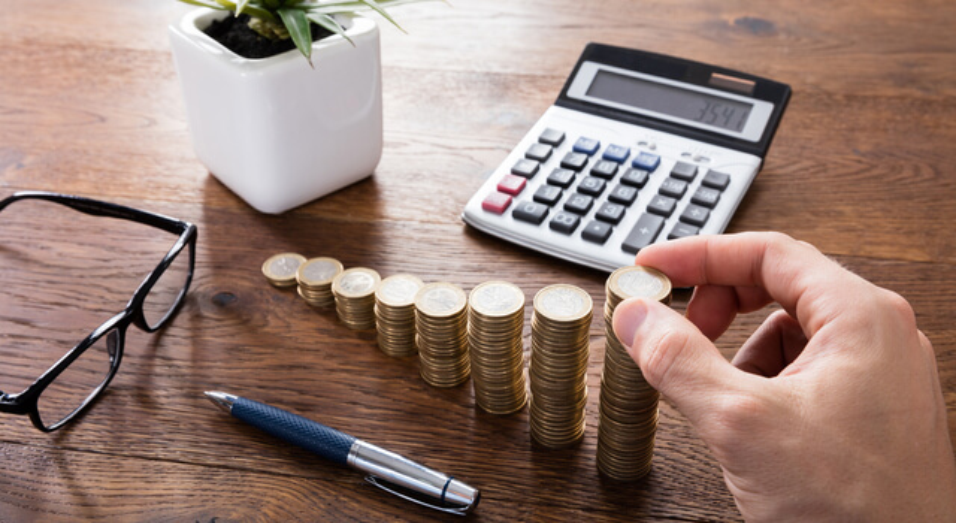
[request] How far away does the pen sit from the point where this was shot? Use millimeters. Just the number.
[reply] 606
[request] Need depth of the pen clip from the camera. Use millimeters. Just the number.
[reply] 596
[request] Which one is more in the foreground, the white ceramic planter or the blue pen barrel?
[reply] blue pen barrel
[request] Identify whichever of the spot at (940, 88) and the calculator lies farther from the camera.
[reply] spot at (940, 88)
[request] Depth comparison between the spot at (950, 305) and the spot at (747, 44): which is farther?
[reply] spot at (747, 44)
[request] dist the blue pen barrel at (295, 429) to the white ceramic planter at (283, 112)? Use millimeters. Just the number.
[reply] 179
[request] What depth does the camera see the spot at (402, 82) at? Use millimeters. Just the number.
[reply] 911
